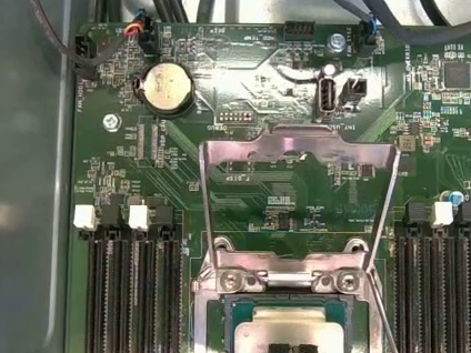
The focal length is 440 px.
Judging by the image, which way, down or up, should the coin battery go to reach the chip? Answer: down
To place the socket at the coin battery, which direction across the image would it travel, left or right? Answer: left
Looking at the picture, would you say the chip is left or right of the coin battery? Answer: right
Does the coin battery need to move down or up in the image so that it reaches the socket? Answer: down
